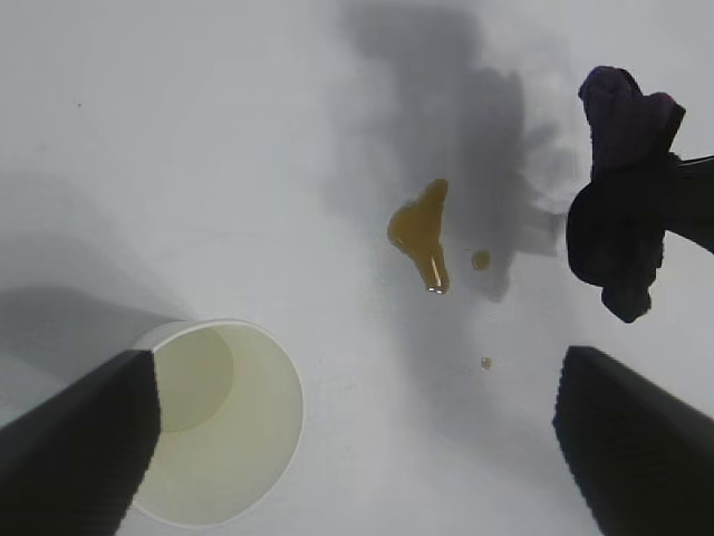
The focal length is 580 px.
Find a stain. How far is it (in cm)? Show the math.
Position in the image: (415, 223)
Opposite edges: (388, 236), (440, 236)
Apparent span = 440 - 388 = 52 px
Actual span ~ 3.3 cm
Distance = focal length * actual span / apparent span = 580 * 3.3 / 52 = 36.8 cm
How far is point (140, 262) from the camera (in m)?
0.286
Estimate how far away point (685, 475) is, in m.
0.082
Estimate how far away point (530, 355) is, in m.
0.385
